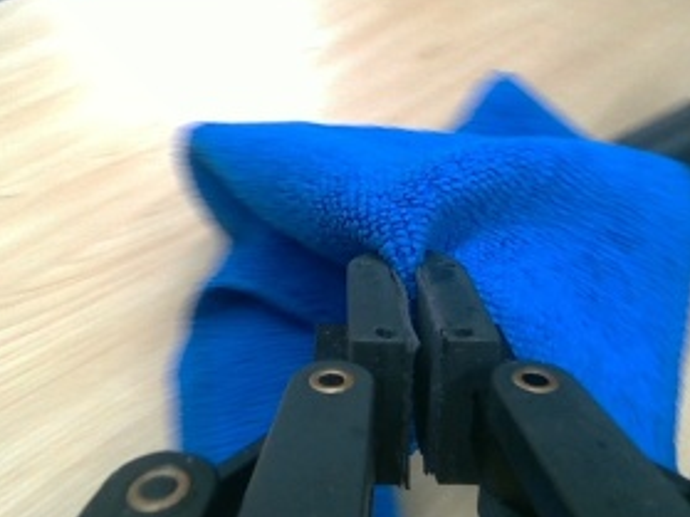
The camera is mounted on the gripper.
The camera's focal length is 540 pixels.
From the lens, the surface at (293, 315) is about 173mm away.
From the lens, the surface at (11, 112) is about 270mm away.
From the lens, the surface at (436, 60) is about 296mm away.
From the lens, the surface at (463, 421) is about 78mm away.
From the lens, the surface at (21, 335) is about 188mm away.
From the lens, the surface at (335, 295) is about 172mm away.
